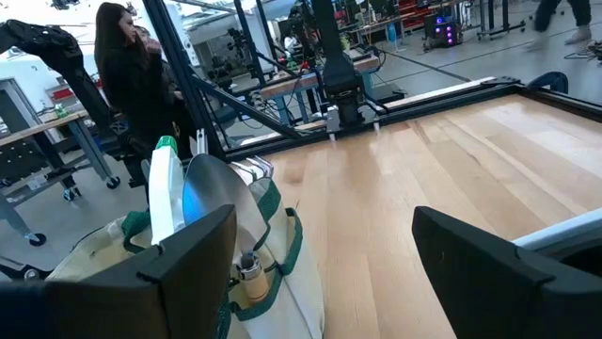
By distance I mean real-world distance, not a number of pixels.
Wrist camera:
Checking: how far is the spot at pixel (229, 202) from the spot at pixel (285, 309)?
It comes to 9.5 cm.
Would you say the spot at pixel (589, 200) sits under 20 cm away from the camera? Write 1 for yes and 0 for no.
0
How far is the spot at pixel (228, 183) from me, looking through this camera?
Its depth is about 18.5 cm.
